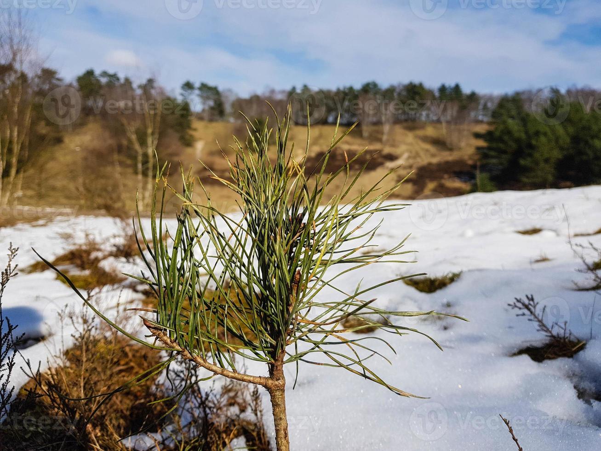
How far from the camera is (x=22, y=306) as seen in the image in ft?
9.45

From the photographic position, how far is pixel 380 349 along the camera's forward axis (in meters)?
1.94

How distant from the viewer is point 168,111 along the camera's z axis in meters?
23.1

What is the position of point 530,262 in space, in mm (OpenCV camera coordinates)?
(2171, 344, 3186)

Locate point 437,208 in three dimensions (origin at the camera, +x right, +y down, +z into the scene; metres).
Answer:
(2.95, -0.36, 7.30)

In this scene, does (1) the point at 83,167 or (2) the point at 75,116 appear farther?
(2) the point at 75,116

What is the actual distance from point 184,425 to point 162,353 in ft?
2.17

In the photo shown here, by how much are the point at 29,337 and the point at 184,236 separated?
7.86 ft

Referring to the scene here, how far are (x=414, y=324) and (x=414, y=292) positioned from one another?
20.0 inches

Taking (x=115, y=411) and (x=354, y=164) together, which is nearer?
(x=115, y=411)

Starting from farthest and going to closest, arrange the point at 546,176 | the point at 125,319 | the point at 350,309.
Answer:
the point at 546,176
the point at 350,309
the point at 125,319

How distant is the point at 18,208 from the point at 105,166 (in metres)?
12.6

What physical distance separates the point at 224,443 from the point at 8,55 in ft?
50.6

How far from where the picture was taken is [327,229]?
0.93 meters

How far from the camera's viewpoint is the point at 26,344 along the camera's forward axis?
2.39 metres

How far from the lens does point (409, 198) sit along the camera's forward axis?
26000 mm

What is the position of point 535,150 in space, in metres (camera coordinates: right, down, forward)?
(14.32, -4.59, 20.64)

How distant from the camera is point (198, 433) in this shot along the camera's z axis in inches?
55.4

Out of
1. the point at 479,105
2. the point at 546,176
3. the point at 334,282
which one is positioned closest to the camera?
the point at 334,282

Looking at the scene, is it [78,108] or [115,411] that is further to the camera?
[78,108]

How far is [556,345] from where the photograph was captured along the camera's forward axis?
5.55ft

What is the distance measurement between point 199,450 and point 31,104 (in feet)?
55.8

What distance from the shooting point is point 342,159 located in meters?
31.4
